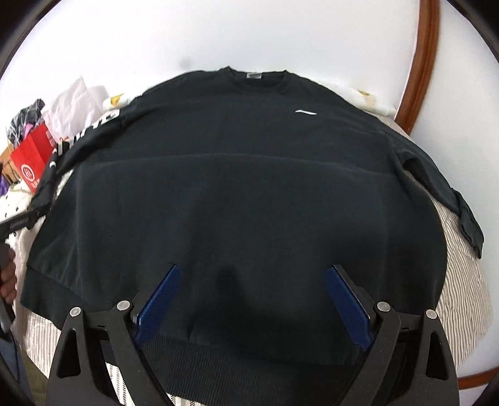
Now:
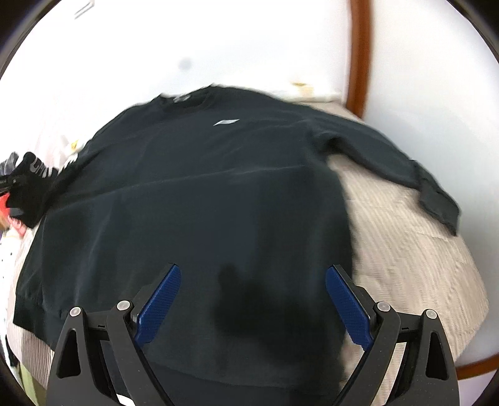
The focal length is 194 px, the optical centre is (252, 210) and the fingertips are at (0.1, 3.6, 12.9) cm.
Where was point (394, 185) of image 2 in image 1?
[443, 207]
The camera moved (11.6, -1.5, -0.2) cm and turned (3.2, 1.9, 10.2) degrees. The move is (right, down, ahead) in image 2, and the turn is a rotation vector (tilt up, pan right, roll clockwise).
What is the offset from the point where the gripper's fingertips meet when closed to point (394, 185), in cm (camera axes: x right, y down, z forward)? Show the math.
In image 1: (443, 207)
Lens distortion: too large to triangulate
Depth by eye ~ 22.0 cm
Right of the camera ~ 20.2 cm
Down from the camera ~ -3.6 cm
From the fingertips = (right, down, depth) - fingertips = (20.2, -3.6, 22.0) - (0.1, 3.6, 12.9) = (20.1, -7.2, 9.1) cm
Is that point where the fingertips would close? no
